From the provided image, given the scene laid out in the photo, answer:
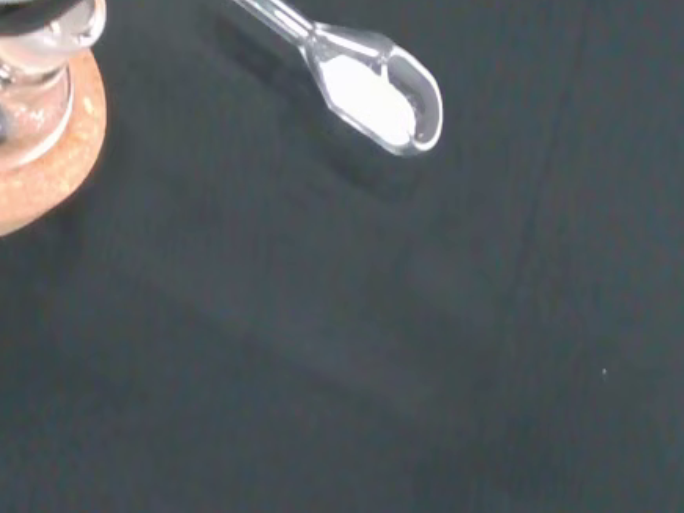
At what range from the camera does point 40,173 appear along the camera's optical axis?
0.28 m

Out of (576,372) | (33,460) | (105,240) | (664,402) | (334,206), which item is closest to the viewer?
(33,460)

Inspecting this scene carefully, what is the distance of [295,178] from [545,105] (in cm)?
15.5

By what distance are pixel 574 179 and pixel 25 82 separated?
0.29 m

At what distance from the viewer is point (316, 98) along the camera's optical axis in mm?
389

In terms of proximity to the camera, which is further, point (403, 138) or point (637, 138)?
point (637, 138)

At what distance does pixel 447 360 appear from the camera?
406mm

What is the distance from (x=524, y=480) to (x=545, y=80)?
192mm

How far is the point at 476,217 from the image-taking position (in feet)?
1.41

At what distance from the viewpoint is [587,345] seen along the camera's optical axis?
0.46m

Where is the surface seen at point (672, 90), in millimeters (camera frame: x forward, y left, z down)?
(535, -178, -90)

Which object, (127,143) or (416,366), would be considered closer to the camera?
(127,143)

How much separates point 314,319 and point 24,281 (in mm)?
113

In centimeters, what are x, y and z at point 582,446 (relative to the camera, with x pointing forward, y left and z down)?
(44.5, -11.0, 8.8)

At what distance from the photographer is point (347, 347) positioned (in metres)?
0.38

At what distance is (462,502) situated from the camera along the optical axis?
0.40 metres

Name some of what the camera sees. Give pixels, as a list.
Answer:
- small clear scoop [355, 66]

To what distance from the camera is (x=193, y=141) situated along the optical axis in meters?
0.35
